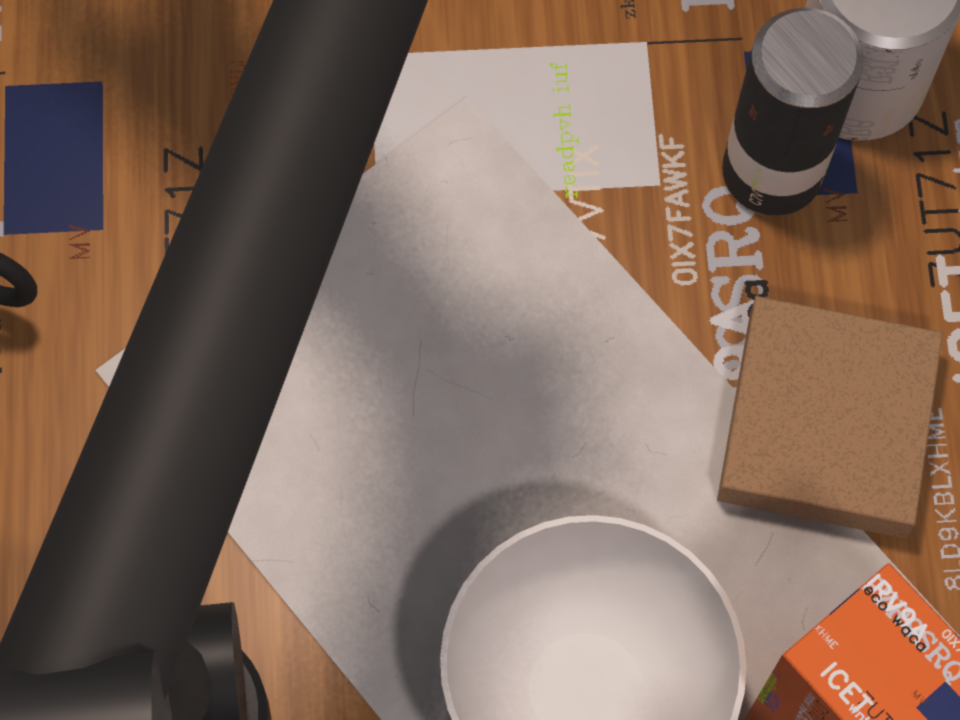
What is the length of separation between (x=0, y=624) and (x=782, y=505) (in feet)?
1.268

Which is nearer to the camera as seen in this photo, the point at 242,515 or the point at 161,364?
the point at 161,364

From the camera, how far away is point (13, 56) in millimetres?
1251

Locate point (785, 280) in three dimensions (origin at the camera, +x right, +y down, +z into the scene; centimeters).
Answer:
(15.8, -4.1, 121.3)

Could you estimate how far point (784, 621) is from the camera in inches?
45.20

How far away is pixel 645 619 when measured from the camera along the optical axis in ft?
3.727

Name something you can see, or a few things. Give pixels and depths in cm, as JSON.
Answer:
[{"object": "box", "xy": [831, 417], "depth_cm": 115.9}]

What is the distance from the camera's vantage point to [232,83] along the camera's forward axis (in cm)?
124.8

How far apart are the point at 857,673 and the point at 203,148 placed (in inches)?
18.32

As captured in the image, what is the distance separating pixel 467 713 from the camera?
109.6cm

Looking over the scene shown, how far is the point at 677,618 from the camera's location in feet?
3.694

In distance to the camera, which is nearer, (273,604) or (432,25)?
(273,604)

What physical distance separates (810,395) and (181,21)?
393 millimetres

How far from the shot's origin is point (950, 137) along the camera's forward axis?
4.078 feet

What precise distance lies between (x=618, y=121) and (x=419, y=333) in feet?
0.526

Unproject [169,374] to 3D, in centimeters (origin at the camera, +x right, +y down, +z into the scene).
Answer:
(-9.4, 0.4, 70.9)

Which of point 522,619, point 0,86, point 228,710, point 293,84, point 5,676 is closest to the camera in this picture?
point 5,676

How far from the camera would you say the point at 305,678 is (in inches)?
44.73
